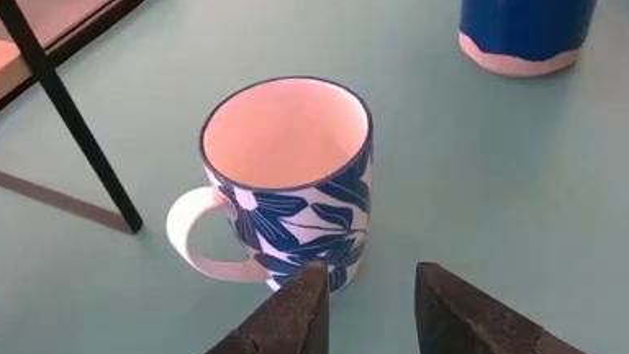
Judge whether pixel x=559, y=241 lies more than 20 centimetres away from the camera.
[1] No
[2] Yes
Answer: [2]
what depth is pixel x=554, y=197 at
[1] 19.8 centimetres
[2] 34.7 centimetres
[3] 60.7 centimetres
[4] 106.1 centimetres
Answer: [2]
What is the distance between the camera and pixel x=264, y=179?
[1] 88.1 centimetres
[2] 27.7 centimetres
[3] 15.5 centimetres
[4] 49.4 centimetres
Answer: [2]
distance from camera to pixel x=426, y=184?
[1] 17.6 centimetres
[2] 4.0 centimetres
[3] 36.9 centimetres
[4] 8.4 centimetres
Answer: [3]
